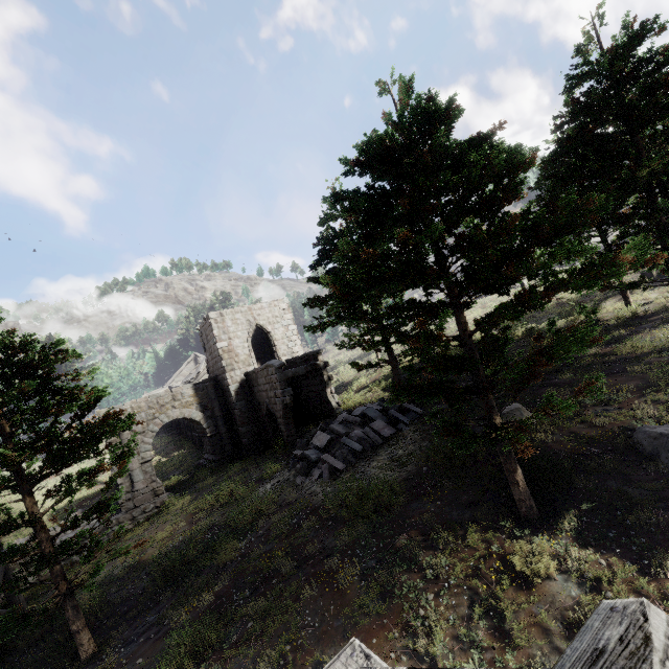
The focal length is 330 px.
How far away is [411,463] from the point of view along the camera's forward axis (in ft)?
36.6

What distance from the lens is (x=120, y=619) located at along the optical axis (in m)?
10.6

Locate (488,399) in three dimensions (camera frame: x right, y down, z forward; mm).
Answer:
(3299, 1398, 7156)

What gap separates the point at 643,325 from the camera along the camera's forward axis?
15711 millimetres

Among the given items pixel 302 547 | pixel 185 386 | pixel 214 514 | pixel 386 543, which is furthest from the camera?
pixel 185 386

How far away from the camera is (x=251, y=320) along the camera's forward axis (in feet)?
77.9

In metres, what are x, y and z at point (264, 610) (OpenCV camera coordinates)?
(-1.57, 6.23, 7.54)

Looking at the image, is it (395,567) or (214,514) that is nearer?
(395,567)

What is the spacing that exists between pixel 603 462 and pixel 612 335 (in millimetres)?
11156

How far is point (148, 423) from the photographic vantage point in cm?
2134

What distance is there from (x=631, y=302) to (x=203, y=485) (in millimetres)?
25567

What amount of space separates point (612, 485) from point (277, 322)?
2080cm

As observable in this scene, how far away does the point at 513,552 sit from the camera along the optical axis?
20.9ft

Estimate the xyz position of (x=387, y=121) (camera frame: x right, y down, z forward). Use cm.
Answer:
(112, -451, 709)

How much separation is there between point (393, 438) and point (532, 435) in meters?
5.28

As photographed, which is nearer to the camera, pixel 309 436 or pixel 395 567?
pixel 395 567

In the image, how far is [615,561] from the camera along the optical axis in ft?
18.0

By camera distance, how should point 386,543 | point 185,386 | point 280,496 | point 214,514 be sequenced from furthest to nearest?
1. point 185,386
2. point 214,514
3. point 280,496
4. point 386,543

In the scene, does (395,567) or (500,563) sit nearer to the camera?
(500,563)

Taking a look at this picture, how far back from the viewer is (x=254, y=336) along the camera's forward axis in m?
29.4

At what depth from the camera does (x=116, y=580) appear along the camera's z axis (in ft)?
44.2

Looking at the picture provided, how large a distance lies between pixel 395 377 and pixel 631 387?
8.62 meters

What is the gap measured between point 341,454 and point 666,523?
9642mm
